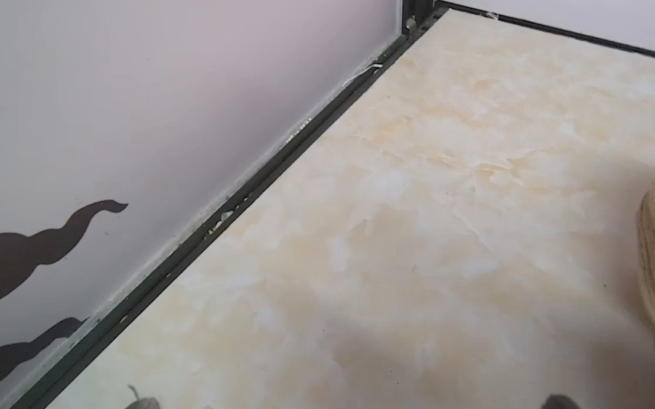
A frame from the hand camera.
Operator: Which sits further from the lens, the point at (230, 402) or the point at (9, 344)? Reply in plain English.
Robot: Comparing the point at (230, 402) and the point at (9, 344), the more distant object is the point at (9, 344).
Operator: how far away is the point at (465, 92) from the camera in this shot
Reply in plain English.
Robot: The z-distance from the camera to the point at (465, 92) is 34.8 cm.
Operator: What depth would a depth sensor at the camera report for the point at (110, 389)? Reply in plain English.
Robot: From where the picture was taken, the point at (110, 389) is about 21.8 cm away.
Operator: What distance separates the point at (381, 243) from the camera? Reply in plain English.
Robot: Relative to the camera, the point at (381, 243) sits at a depth of 25.9 cm.
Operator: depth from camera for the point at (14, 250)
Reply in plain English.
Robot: The estimated depth of the point at (14, 250) from the camera is 24.6 cm.
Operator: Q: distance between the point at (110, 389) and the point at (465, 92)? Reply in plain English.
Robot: The straight-line distance between the point at (110, 389) and the point at (465, 92) is 33.0 cm.
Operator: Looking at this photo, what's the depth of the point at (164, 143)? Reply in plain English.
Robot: From the viewpoint of this photo, the point at (164, 143) is 29.7 cm away.
